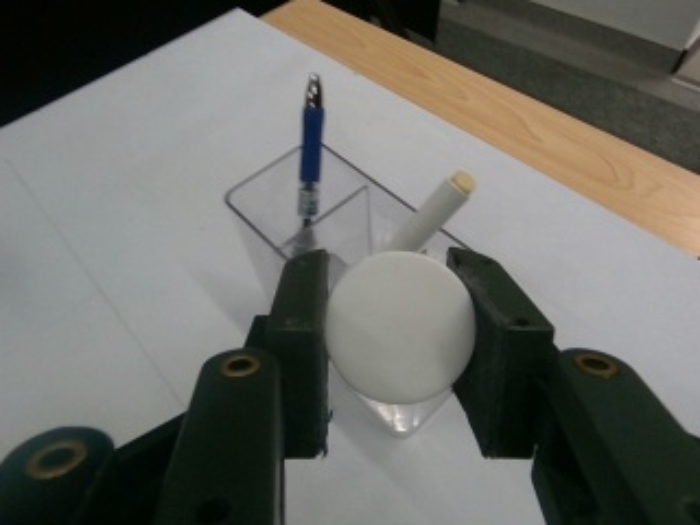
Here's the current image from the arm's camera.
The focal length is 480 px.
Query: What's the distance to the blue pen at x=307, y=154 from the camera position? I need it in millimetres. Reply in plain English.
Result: I'd estimate 247 mm.
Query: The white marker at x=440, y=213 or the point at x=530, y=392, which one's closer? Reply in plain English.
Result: That would be the point at x=530, y=392.
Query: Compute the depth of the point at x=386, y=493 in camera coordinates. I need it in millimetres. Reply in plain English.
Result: I'd estimate 243 mm.
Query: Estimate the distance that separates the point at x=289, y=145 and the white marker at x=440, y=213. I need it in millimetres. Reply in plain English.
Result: approx 243 mm
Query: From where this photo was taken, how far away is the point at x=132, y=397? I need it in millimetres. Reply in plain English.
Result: Somewhere near 283 mm.
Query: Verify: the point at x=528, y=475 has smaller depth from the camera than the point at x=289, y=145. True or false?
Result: True
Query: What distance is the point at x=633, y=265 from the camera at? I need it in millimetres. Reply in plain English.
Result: The point at x=633, y=265 sits about 310 mm away.
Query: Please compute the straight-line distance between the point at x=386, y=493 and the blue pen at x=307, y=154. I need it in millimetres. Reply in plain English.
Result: They're about 179 mm apart.
